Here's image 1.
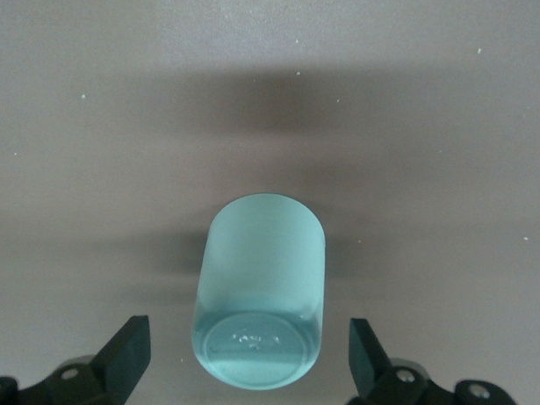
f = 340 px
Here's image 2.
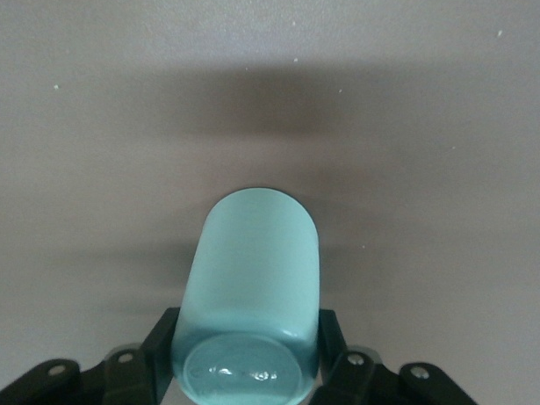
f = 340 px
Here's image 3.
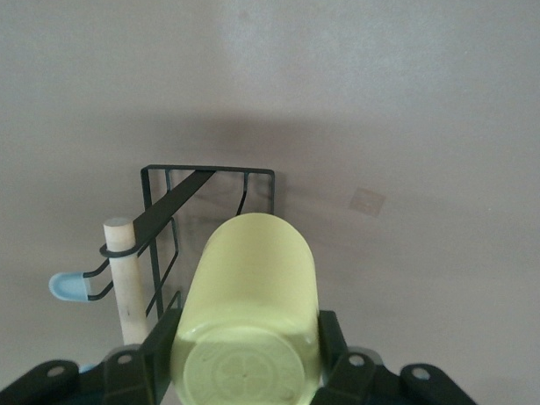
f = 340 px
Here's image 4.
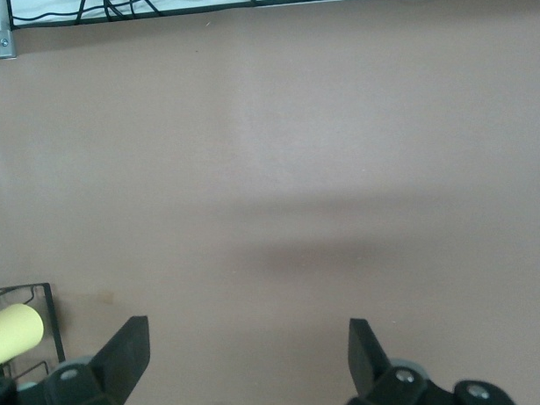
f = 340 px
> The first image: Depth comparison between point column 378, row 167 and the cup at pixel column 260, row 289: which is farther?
point column 378, row 167
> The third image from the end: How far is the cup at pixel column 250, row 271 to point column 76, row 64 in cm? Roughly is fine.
13
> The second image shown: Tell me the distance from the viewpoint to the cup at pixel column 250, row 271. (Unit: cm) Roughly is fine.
13
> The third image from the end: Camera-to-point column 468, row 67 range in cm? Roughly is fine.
15
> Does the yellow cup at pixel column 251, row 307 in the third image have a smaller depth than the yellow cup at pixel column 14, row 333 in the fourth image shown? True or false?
True.
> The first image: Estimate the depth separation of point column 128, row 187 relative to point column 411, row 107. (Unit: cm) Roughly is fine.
3
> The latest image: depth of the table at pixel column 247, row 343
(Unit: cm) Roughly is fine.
58
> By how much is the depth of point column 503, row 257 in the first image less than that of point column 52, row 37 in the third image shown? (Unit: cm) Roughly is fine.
10
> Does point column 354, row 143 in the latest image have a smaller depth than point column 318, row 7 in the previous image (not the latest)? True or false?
False.
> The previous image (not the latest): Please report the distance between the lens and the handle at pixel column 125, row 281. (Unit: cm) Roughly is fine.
18
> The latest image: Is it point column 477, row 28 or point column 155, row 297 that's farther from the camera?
point column 155, row 297
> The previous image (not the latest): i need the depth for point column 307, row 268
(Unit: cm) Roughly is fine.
17
